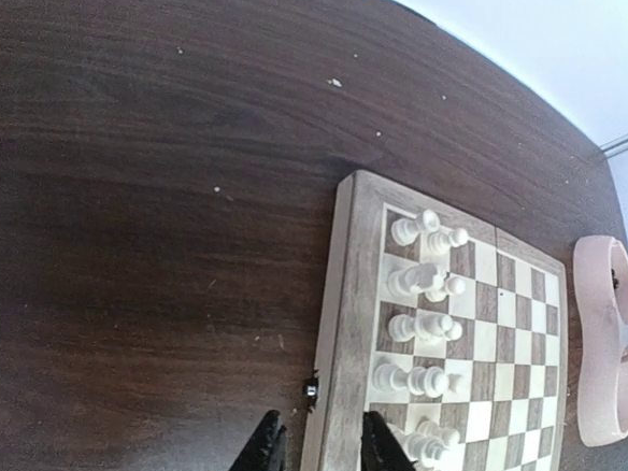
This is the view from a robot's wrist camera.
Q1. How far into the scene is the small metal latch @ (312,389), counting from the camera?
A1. 19.8 centimeters.

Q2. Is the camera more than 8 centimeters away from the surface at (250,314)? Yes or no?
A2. Yes.

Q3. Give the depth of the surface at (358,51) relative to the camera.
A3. 30.8 centimeters.

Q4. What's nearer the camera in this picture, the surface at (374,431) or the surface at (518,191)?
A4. The surface at (374,431).

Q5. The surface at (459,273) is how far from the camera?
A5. 25.0 centimeters.

